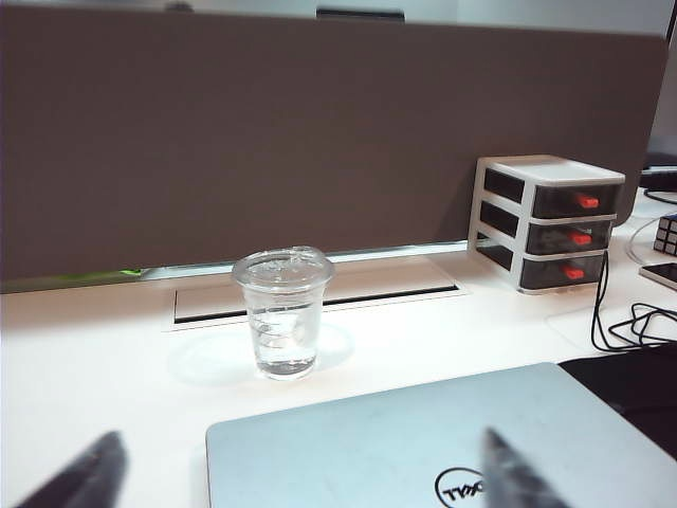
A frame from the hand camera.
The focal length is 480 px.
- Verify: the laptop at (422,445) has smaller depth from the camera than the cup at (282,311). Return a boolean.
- True
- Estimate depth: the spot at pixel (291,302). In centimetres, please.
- Around 42.5 centimetres.
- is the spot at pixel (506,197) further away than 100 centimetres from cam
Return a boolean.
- False
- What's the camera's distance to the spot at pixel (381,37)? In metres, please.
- Around 0.615 metres.
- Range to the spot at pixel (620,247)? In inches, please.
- Around 33.7 inches.
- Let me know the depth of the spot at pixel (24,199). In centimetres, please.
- Around 57.2 centimetres.
